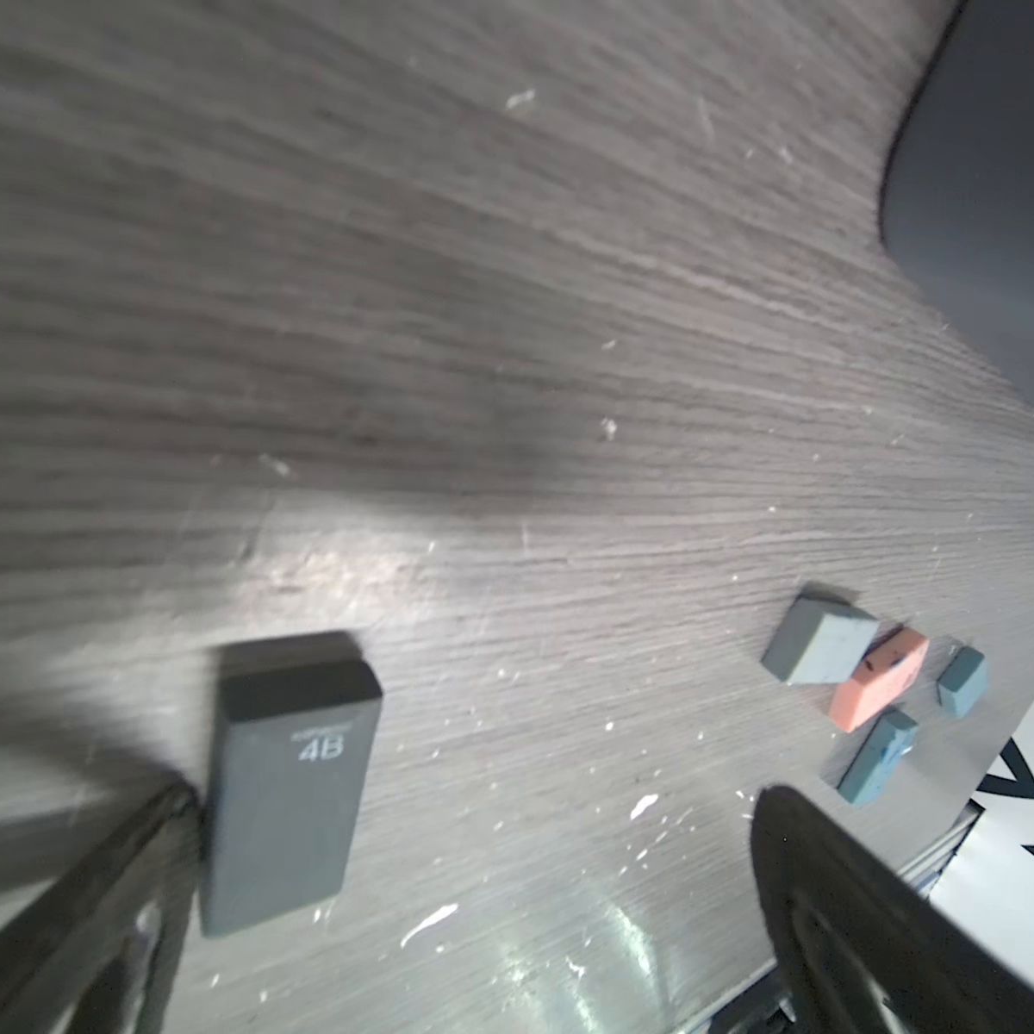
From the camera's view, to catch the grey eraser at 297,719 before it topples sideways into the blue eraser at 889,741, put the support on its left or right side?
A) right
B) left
A) right
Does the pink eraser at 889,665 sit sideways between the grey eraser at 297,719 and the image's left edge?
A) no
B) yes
A) no
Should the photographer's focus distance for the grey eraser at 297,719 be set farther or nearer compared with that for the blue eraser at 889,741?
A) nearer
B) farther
A) nearer
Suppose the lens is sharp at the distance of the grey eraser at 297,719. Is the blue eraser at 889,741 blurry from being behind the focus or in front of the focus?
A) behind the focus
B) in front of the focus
A) behind the focus
